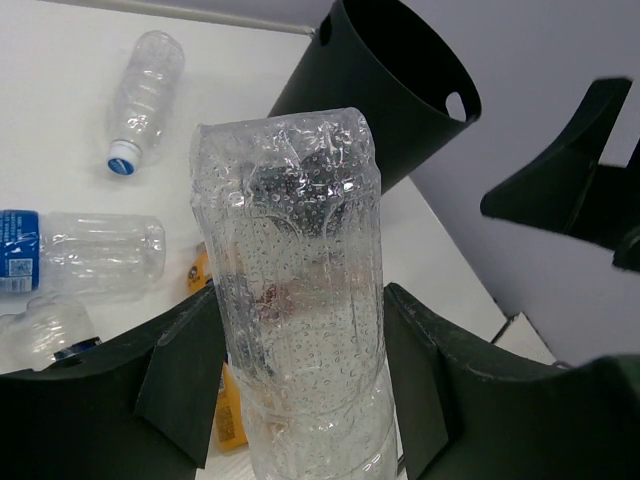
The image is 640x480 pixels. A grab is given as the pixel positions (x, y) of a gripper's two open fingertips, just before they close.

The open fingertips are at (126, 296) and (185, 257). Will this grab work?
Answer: No

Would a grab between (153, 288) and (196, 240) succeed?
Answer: No

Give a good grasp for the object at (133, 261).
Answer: [[119, 263], [151, 210]]

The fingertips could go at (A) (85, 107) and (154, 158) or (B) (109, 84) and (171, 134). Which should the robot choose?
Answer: B

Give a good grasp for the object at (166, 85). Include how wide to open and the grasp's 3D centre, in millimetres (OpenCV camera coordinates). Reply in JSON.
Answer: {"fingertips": [[106, 90], [176, 119]], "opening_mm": 80, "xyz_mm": [-215, -167, 464]}

